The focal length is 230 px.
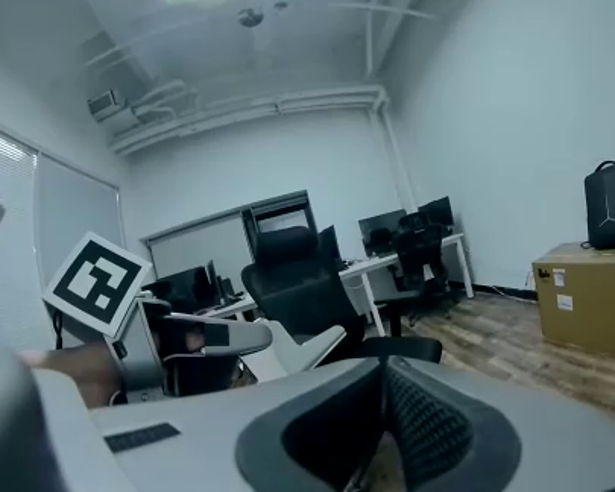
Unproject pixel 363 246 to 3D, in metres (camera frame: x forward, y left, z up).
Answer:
(2.716, -0.665, -0.009)

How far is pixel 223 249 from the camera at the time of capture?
281.8 cm

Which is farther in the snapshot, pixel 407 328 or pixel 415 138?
pixel 415 138

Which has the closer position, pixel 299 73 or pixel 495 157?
pixel 495 157

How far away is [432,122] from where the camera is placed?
2.124m

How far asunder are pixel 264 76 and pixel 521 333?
3866 millimetres

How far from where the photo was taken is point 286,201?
9.667 feet

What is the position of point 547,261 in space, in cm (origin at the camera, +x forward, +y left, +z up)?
(83.8, -132.9, -9.5)

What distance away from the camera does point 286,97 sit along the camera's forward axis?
2474 mm

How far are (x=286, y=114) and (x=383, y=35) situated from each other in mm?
1542

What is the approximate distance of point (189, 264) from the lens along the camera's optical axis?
2.784 metres

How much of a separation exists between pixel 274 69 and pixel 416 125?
6.561ft

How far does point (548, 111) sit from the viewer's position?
84.3cm

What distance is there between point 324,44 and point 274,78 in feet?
2.514

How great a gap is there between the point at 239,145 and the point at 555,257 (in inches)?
128.87

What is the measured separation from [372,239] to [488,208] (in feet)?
4.222

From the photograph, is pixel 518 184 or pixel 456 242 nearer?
pixel 518 184

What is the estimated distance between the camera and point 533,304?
1294 millimetres

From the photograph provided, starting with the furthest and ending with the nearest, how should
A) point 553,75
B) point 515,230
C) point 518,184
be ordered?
point 515,230 → point 518,184 → point 553,75

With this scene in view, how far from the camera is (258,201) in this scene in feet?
9.155

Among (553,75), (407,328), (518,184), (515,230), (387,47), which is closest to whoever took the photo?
(553,75)

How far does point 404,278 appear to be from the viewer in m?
2.066

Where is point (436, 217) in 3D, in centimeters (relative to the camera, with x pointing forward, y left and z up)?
(220.7, -137.4, 31.6)
